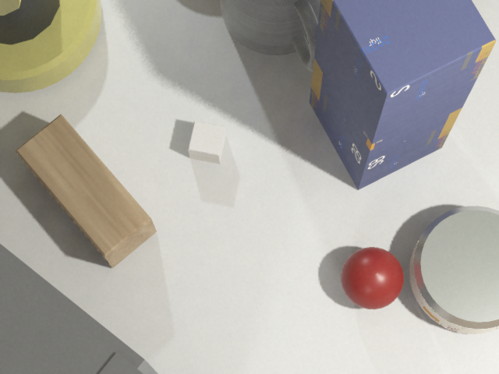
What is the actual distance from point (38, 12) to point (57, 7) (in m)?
0.03

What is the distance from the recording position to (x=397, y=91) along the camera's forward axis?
633 mm

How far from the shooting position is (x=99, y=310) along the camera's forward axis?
2.656 ft

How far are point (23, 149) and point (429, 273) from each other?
29.1 cm

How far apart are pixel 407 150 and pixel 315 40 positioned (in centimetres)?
9.9

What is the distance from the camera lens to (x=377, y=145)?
72.8 cm

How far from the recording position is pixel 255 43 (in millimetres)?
841

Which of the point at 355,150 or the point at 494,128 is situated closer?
the point at 355,150

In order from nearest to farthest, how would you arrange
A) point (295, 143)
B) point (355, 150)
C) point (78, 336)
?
point (78, 336) < point (355, 150) < point (295, 143)

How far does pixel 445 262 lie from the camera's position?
2.556 ft

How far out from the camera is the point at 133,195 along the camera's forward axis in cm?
83.0

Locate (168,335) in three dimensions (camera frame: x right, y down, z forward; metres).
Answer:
(-0.057, 0.104, 0.804)

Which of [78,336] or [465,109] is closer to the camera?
[78,336]

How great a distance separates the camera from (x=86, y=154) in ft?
2.60

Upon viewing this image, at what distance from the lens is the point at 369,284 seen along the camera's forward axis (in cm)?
77.0

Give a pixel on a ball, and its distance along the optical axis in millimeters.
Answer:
[372, 278], 770 millimeters

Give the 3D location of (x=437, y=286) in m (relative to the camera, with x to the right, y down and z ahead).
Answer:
(0.126, 0.067, 0.775)

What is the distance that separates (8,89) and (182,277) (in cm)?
18.8
